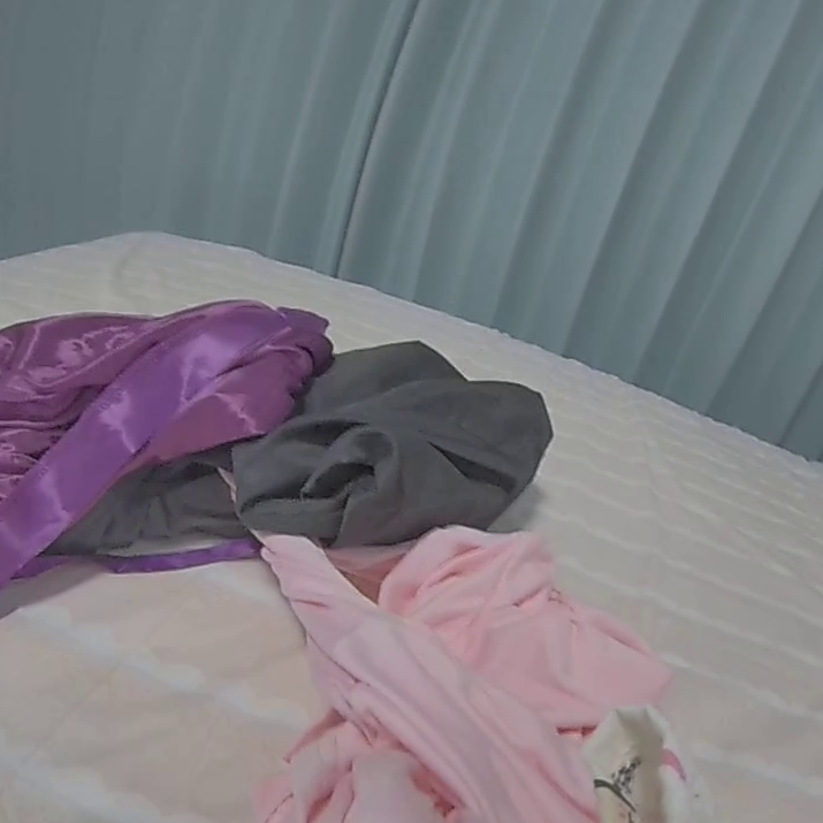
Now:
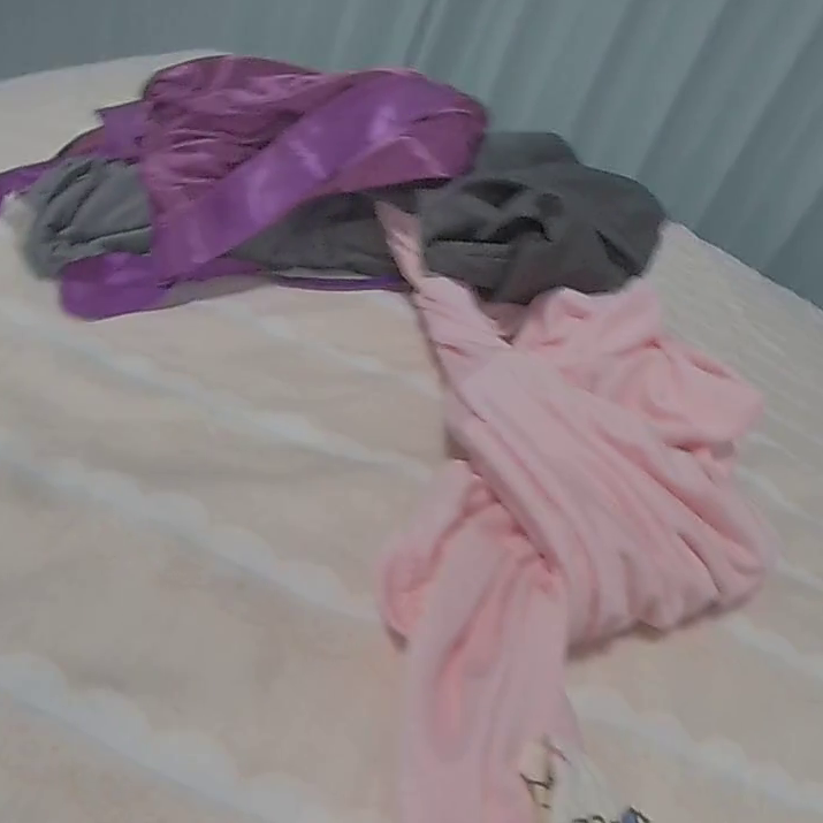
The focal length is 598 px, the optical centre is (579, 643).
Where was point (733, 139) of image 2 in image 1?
[662, 276]
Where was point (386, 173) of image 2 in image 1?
[201, 436]
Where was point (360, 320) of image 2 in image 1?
[193, 610]
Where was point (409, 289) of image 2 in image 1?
[256, 550]
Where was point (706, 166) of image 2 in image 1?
[638, 306]
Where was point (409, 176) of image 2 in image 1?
[224, 437]
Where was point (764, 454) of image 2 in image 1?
[676, 679]
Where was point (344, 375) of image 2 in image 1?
[157, 700]
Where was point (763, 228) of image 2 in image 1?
[702, 361]
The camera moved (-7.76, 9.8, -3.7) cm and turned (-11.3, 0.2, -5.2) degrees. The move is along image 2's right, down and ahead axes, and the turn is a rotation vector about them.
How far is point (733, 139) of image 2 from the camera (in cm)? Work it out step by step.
Same point in image 1: (662, 276)
Lens distortion: too large to triangulate
Depth ≈ 105.0 cm
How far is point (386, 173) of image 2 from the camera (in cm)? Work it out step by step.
Same point in image 1: (201, 436)
Lens distortion: too large to triangulate
Depth ≈ 28.7 cm
